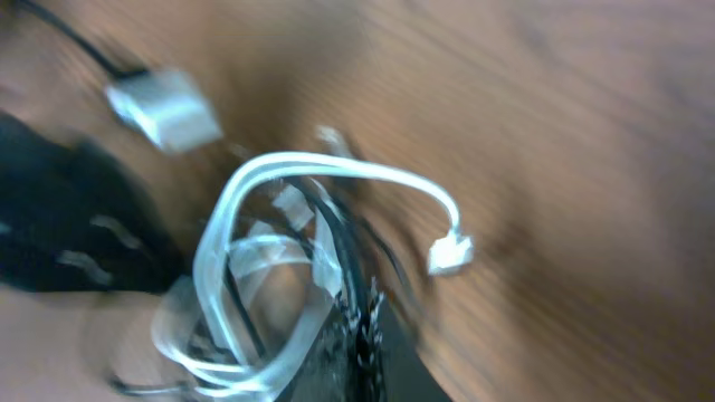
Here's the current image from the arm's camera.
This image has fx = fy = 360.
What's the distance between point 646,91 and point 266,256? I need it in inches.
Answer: Approximately 10.4 inches
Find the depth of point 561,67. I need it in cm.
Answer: Approximately 24.6 centimeters
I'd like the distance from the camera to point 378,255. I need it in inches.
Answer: Approximately 8.8 inches
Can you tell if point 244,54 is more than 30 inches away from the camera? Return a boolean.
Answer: False
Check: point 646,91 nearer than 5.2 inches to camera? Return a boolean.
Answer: False
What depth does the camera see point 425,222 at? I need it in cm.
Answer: Approximately 22.4 centimeters
